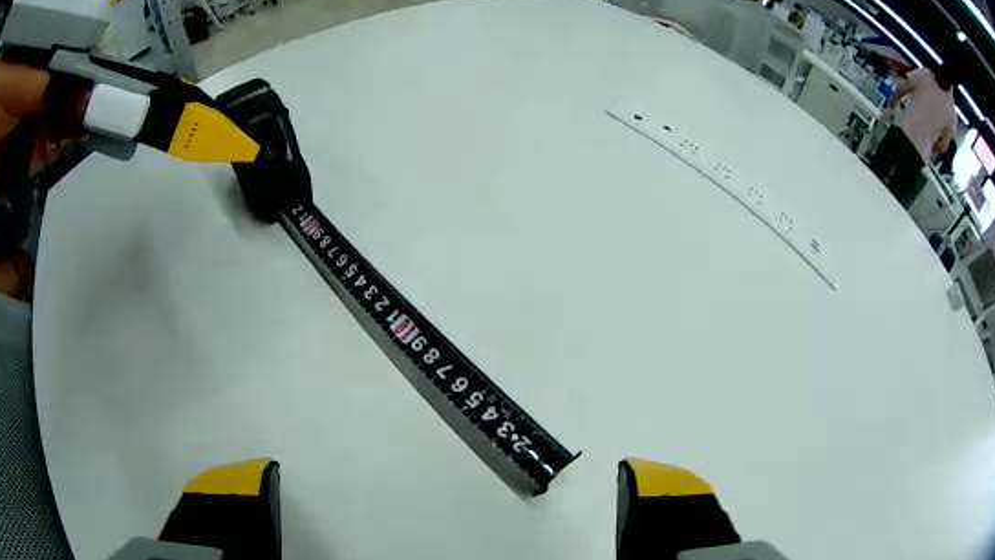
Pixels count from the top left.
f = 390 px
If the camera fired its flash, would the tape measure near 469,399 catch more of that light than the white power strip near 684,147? yes
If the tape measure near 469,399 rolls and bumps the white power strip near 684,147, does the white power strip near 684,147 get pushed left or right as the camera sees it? right
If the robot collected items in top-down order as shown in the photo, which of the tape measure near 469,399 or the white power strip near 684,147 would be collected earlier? the white power strip
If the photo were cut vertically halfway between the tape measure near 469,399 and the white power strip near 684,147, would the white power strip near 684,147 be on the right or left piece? right
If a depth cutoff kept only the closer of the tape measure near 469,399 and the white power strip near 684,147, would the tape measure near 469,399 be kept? yes
